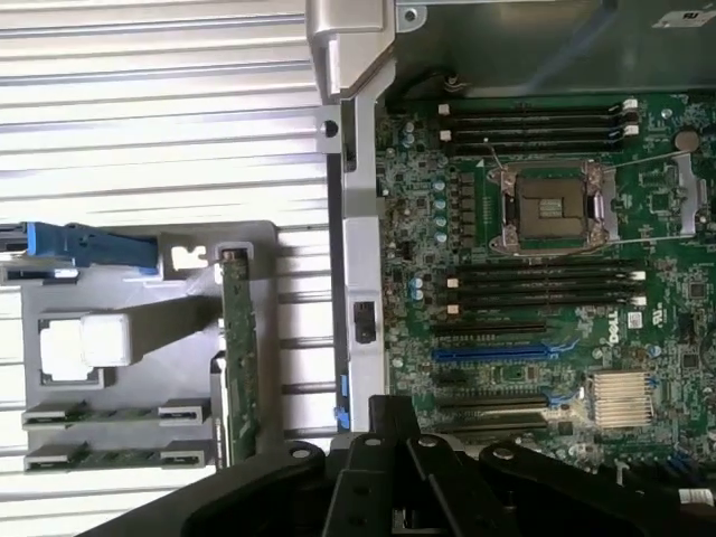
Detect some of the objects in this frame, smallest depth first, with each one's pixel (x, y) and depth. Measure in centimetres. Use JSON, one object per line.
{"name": "blue plastic part", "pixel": [341, 415], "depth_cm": 24.5}
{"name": "blue plastic part", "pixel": [84, 246], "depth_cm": 24.9}
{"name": "green circuit board", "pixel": [241, 355], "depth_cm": 32.6}
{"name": "silver heatsink", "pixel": [622, 398], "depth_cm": 35.3}
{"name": "blue plastic part", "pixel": [539, 351], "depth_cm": 35.5}
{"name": "blue plastic part", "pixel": [554, 401], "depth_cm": 35.7}
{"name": "green circuit board", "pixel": [548, 264], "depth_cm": 35.9}
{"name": "green circuit board", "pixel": [78, 458], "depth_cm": 36.2}

